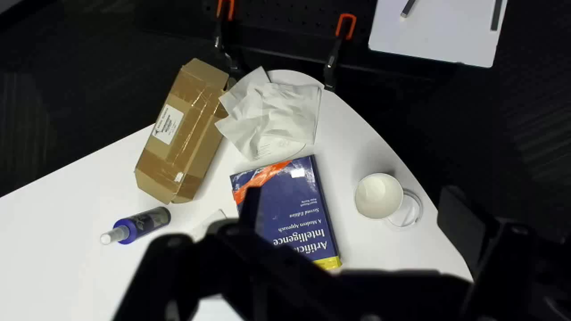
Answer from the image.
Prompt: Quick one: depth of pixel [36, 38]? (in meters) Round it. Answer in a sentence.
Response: In this image, the depth of pixel [36, 38] is roughly 1.66 m.

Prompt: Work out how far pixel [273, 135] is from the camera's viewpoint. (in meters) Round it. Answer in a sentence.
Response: Pixel [273, 135] is at a depth of 0.72 m.

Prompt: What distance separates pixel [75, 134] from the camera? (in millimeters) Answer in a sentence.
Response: The distance between the lens and pixel [75, 134] is 1633 mm.

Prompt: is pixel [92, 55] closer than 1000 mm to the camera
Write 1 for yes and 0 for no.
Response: 0

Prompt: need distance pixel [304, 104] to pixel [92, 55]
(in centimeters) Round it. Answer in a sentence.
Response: Pixel [92, 55] lies at a distance from pixel [304, 104] of about 141 cm.

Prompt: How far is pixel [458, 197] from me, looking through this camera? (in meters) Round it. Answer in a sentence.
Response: Seen from the camera, pixel [458, 197] lies at a depth of 0.14 m.

